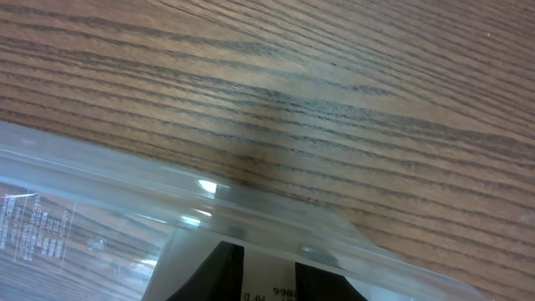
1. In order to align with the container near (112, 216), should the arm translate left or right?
Left
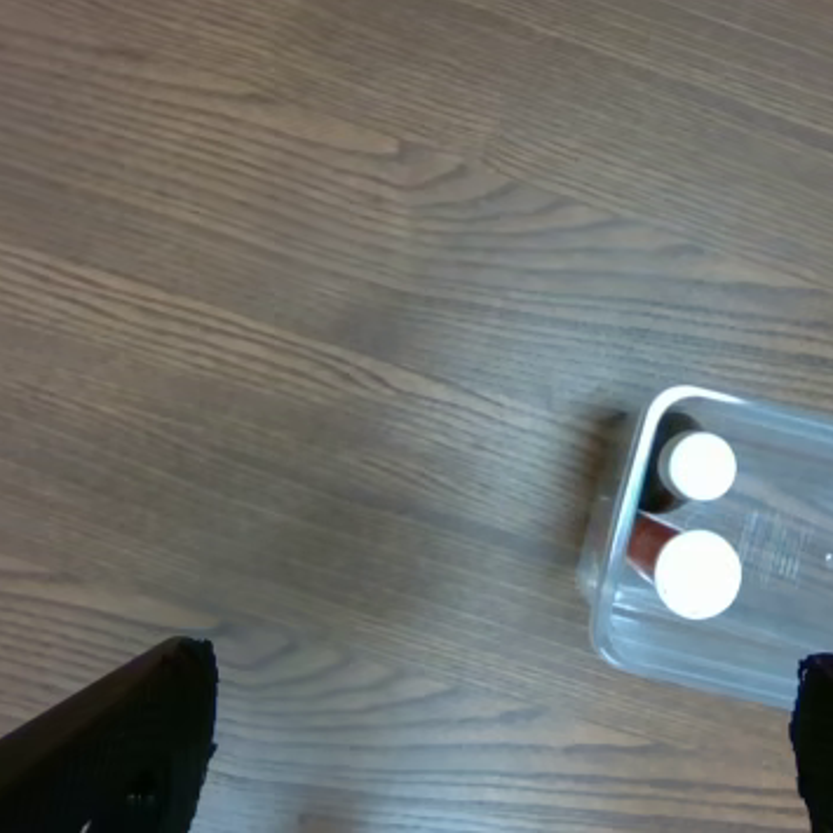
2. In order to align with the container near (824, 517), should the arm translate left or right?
Right
